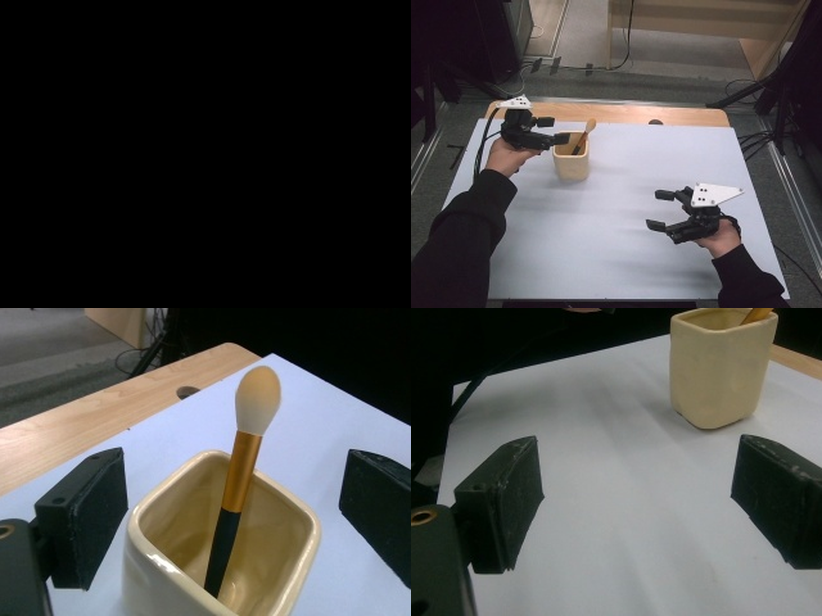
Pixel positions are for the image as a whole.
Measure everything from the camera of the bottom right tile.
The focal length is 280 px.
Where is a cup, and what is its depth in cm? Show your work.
Position in the image: (718, 366)
Edge pixels: (670, 368), (766, 368)
Size in pixels = 766 - 670 = 96 px
Physical size: about 9.9 cm
Distance from the camera = focal length * physical size / size in pixels = 280 * 9.9 / 96 = 28.9 cm
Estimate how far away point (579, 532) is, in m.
0.23
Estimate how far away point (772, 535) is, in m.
0.08
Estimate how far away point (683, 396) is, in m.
0.32
